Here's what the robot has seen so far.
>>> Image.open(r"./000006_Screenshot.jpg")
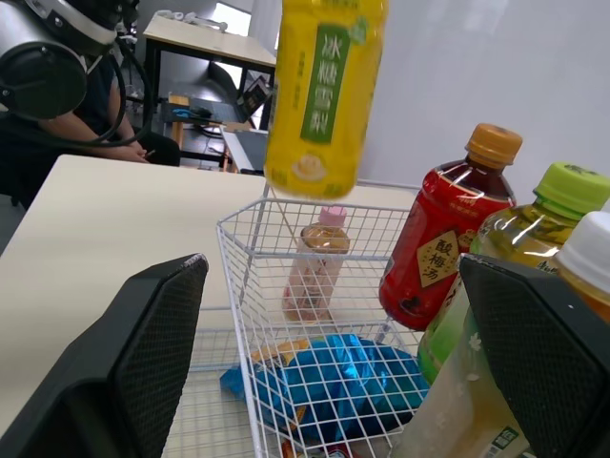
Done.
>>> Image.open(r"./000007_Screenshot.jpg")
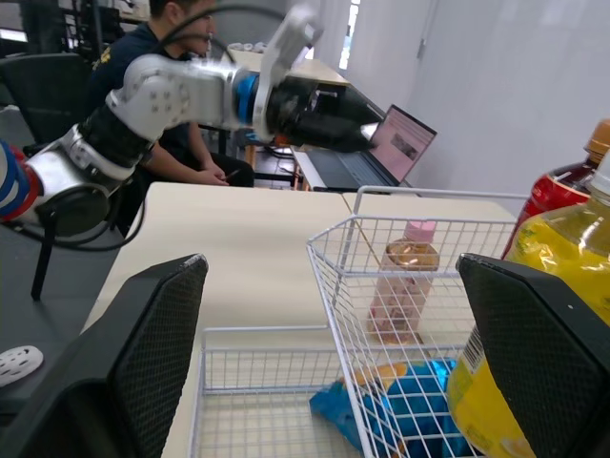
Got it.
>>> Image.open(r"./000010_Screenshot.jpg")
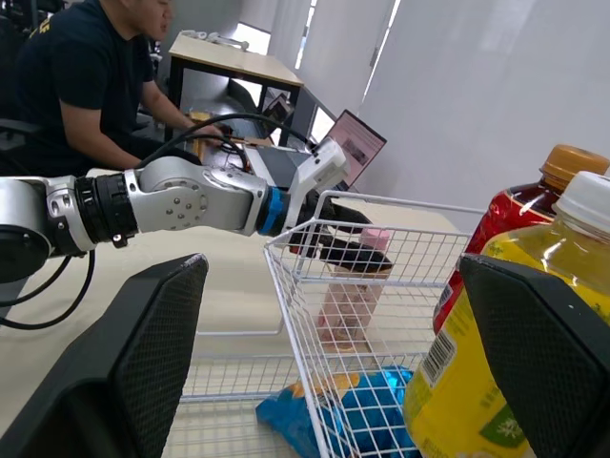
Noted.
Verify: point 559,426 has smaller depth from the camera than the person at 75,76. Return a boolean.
true

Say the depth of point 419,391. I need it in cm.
18.8

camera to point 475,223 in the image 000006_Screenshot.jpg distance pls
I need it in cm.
22.9

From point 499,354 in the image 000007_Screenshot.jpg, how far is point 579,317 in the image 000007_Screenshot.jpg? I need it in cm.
2.2

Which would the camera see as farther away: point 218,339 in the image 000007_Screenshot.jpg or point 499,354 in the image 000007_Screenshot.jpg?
point 218,339 in the image 000007_Screenshot.jpg

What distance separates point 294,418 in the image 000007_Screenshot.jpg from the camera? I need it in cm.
33.8

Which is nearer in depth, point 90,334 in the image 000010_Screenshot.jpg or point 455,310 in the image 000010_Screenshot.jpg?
point 90,334 in the image 000010_Screenshot.jpg

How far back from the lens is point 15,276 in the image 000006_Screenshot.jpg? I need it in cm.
41.2

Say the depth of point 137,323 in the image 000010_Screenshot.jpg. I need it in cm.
6.4

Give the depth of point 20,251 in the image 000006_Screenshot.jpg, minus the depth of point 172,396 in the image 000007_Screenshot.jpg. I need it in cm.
37.1

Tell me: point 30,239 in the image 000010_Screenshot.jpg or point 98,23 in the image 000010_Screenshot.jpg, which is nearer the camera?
point 30,239 in the image 000010_Screenshot.jpg

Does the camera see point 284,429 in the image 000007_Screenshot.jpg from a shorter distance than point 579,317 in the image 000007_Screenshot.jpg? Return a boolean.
false

